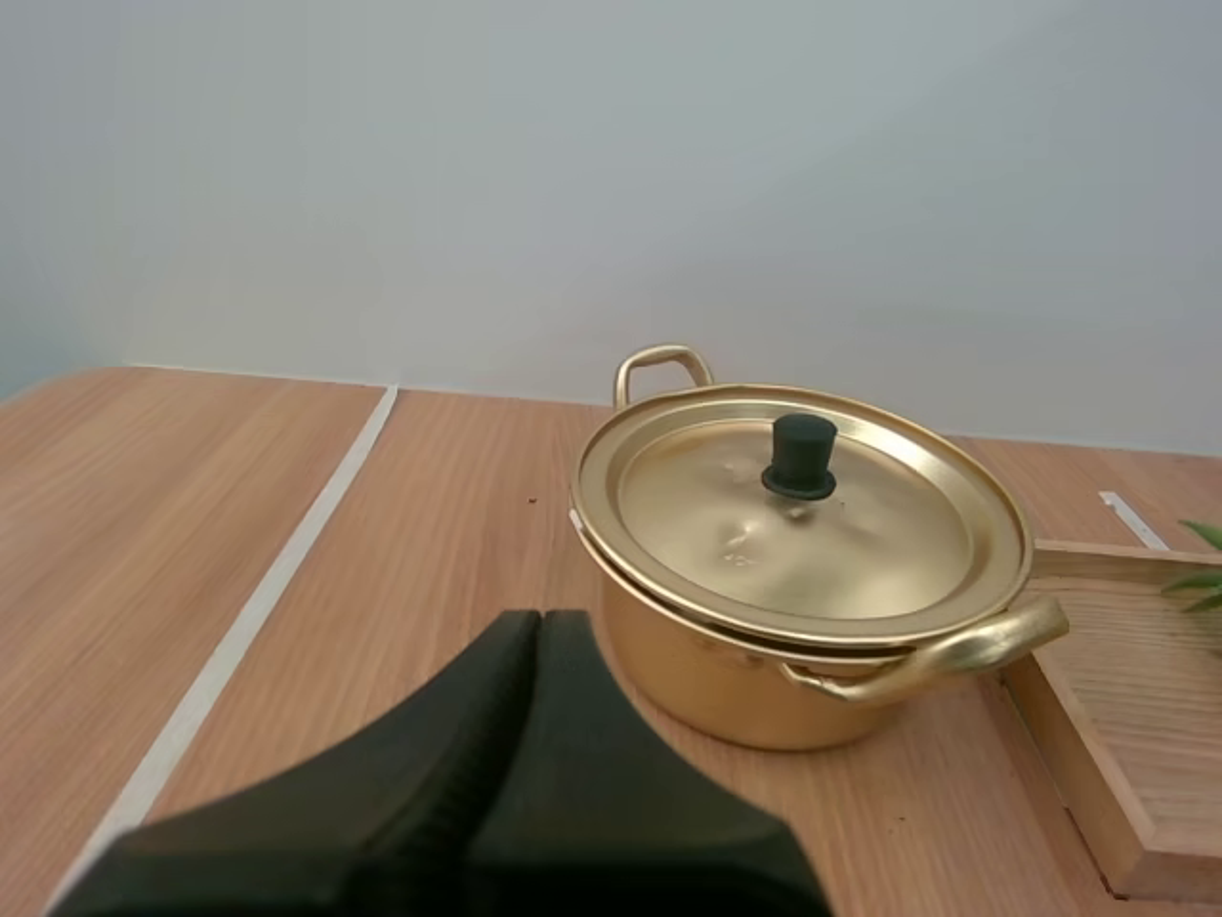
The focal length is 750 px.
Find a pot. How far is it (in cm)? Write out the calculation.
Pixel: (766, 667)
Edge pixels: (571, 501), (1033, 648)
Apparent size = sqrt((1033 - 571)**2 + (648 - 501)**2) = 485 px
Actual size ~ 15.2 cm
Distance from the camera = focal length * actual size / apparent size = 750 * 15.2 / 485 = 23.5 cm
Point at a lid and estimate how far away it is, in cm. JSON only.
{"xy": [862, 556], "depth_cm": 25.4}
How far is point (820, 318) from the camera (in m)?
0.462
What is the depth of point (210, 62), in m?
0.393
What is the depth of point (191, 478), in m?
0.389
